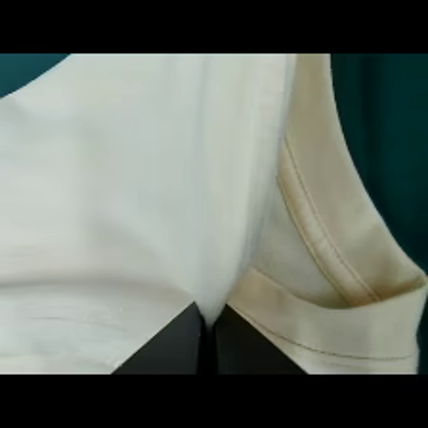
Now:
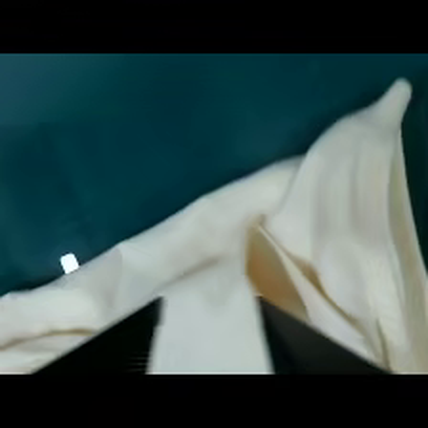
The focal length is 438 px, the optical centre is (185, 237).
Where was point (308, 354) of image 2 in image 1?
on the gripper
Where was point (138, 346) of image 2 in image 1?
on the gripper
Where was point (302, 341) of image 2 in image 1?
on the gripper
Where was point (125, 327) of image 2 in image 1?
on the gripper
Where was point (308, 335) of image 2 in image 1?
on the gripper
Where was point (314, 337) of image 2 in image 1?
on the gripper
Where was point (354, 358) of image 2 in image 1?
on the gripper
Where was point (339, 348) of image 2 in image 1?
on the gripper
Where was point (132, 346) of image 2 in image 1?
on the gripper
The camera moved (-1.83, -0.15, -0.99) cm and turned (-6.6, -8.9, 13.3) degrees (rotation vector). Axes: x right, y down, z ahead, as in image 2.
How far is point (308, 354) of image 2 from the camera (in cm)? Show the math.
Match in image 1: it moves with the camera, so can't triangulate
Estimated depth: about 11.4 cm
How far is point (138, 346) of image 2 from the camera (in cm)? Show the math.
Match in image 1: it moves with the camera, so can't triangulate
Estimated depth: about 13.2 cm
